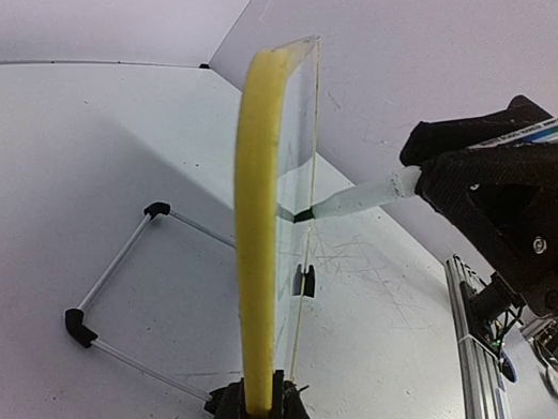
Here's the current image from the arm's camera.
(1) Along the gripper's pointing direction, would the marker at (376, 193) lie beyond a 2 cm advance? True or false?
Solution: true
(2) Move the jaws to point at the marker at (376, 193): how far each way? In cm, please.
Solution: 3.8 cm to the right and 4.0 cm up should do it.
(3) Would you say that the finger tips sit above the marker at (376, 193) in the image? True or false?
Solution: False.
